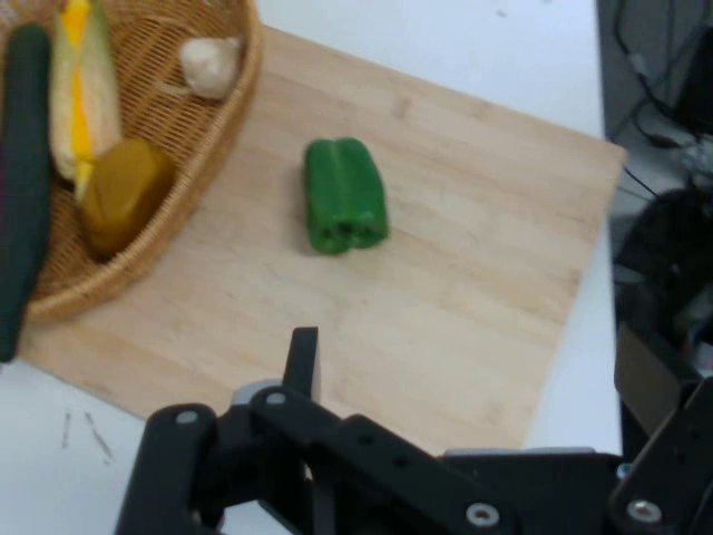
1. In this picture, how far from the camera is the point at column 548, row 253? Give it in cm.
That's 53 cm.
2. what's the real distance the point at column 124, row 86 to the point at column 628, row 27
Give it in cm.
My estimate is 104 cm.
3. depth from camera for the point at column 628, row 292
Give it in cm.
It's 97 cm away.
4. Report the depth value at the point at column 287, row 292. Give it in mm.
Maybe 533 mm.
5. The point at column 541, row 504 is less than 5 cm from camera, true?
No
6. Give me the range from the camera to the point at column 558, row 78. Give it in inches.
Maybe 24 in.
